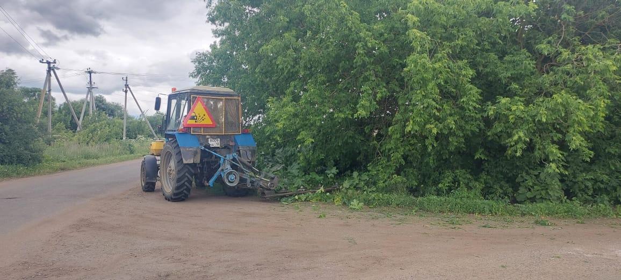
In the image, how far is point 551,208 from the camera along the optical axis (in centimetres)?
854

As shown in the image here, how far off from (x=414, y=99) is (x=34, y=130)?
56.1ft

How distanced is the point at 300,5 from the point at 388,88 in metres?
3.01

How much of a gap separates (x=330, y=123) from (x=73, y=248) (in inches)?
219

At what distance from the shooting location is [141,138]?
137ft

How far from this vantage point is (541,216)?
8.42 meters

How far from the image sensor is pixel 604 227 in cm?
756

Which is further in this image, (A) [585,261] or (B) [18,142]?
(B) [18,142]

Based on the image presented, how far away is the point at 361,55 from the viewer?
9273 mm

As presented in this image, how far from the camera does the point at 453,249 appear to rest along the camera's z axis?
5.99m

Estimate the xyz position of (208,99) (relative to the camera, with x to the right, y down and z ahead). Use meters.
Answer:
(-2.51, -1.00, 10.98)

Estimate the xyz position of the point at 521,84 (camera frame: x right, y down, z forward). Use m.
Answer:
(4.29, -1.13, 9.12)

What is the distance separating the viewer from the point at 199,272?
513 cm

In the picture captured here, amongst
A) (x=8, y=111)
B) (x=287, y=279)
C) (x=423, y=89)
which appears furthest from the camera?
(x=8, y=111)

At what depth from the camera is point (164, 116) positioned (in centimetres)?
1238

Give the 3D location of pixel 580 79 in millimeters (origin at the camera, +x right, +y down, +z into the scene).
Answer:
(4954, -1114, 8219)

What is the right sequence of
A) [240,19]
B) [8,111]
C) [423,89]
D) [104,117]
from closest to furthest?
[423,89] < [240,19] < [8,111] < [104,117]

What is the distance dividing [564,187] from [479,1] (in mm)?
4238

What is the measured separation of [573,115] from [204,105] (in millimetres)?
7773

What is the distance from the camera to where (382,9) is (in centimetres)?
1011

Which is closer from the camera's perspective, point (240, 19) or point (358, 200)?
point (358, 200)

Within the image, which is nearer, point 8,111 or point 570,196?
point 570,196

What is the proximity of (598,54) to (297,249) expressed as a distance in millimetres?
6540
